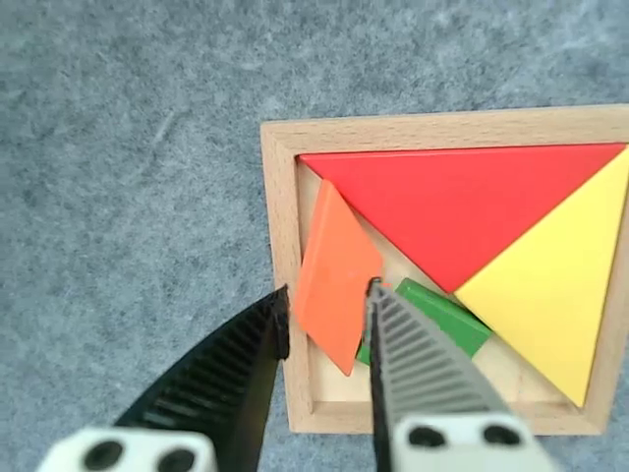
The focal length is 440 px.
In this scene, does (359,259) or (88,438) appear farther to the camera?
(359,259)

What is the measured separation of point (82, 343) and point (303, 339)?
0.292ft

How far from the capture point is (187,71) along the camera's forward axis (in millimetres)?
138

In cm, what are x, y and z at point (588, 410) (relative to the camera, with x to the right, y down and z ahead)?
(10.1, 6.4, 16.4)

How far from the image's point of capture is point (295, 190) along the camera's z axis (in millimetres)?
141

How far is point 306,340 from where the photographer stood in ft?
0.533

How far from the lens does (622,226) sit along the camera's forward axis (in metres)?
0.138

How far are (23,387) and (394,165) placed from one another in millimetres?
179

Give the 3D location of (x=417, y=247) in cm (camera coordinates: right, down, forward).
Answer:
(3.3, 0.4, 14.3)

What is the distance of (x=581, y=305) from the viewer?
14.7cm

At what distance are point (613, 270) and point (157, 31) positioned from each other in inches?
6.35

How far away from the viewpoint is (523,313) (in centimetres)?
14.9

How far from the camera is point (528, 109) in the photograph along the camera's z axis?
5.06 inches

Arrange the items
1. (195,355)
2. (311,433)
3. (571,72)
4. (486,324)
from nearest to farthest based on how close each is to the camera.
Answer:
1. (195,355)
2. (571,72)
3. (486,324)
4. (311,433)

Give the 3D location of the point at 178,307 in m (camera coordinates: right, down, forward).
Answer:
(-0.051, 0.027, 0.168)

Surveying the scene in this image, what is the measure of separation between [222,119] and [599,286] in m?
0.133

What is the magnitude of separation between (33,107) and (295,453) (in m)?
0.166

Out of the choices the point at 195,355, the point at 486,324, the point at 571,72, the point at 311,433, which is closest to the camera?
the point at 195,355

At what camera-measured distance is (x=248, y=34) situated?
0.132m

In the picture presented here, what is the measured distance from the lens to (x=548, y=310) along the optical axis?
148 mm

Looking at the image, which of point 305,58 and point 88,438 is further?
point 305,58

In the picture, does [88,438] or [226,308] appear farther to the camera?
[226,308]

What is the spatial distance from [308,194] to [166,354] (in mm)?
89
